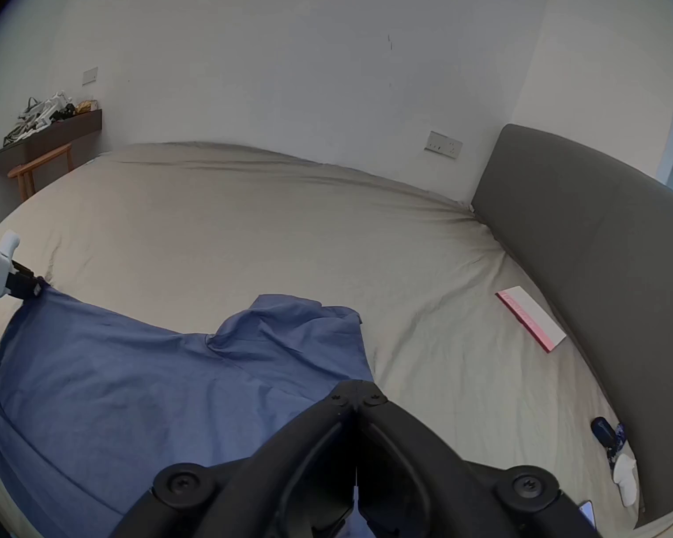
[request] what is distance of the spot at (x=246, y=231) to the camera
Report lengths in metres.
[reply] 0.541 metres
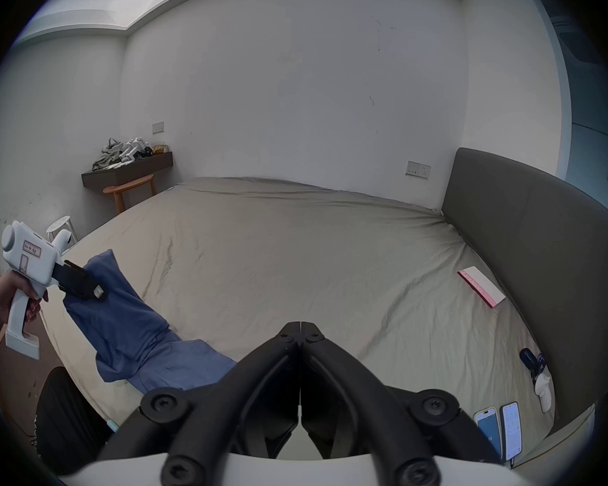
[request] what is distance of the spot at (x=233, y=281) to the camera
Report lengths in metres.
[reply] 0.520 metres
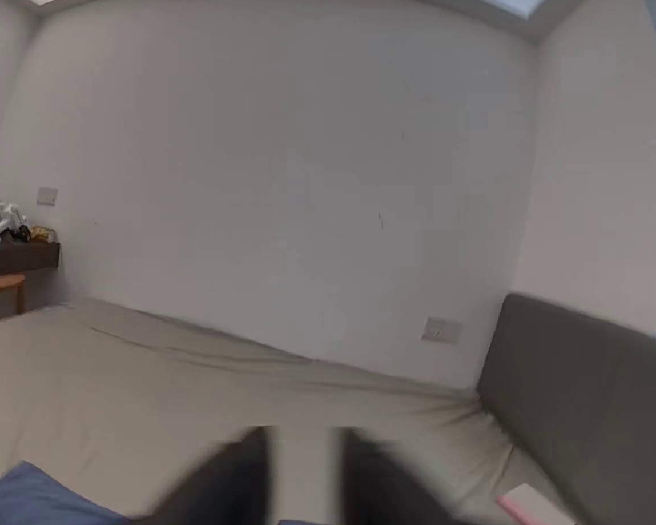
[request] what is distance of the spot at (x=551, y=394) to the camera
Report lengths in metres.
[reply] 0.847 metres
